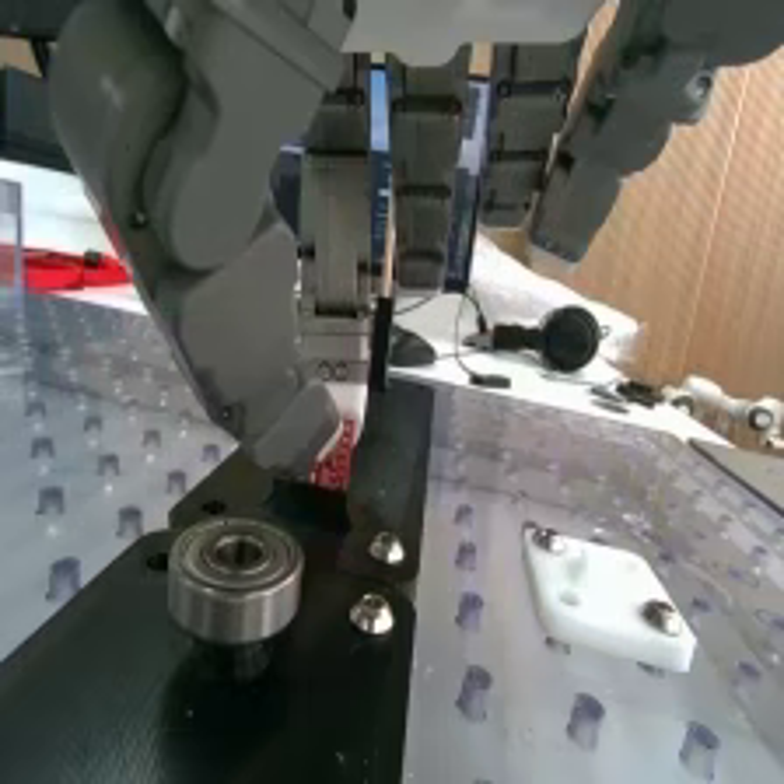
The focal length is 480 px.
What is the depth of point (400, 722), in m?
0.084
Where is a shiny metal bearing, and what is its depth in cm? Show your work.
Position in the image: (232, 582)
Edge pixels: (169, 582), (299, 582)
Size in pixels = 299 - 169 = 130 px
True size: about 2.1 cm
Distance from the camera = focal length * true size / size in pixels = 480 * 2.1 / 130 = 7.8 cm
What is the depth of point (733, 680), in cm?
12.2
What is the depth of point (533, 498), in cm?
20.1
